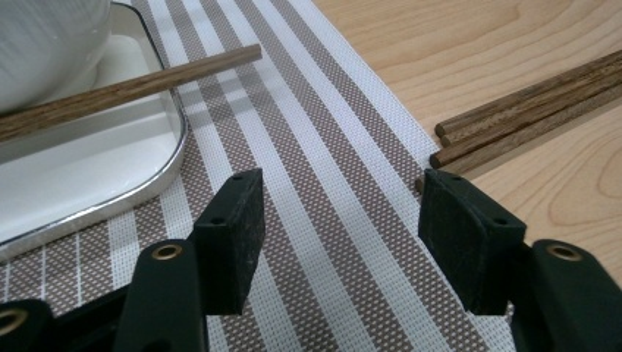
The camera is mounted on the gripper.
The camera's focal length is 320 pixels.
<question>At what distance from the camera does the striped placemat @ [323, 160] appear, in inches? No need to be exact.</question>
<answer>6 in from the camera.</answer>
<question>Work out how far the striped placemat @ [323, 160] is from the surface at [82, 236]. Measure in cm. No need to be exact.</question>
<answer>Somewhere around 11 cm.</answer>
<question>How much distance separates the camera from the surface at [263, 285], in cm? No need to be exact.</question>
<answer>Estimated at 12 cm.</answer>
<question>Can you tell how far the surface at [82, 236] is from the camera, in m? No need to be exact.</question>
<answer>It's 0.13 m away.</answer>
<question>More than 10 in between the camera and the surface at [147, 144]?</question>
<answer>nope</answer>
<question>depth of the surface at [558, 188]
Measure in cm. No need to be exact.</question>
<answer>Roughly 14 cm.</answer>
